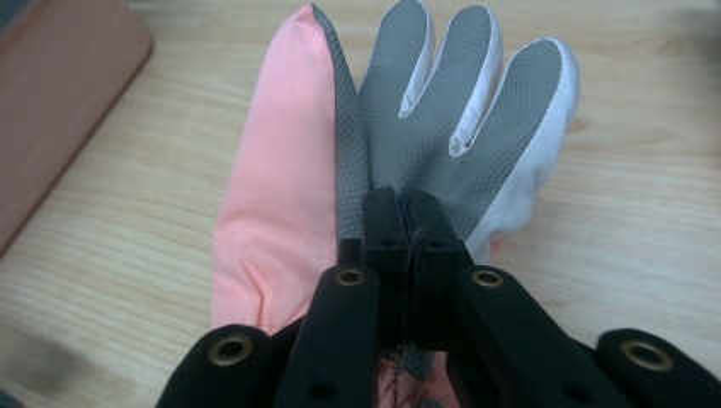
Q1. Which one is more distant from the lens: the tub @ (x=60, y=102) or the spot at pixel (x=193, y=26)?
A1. the spot at pixel (x=193, y=26)

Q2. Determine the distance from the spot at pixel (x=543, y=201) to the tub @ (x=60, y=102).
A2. approx. 0.285 m

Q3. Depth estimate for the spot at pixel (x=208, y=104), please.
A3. approx. 0.246 m

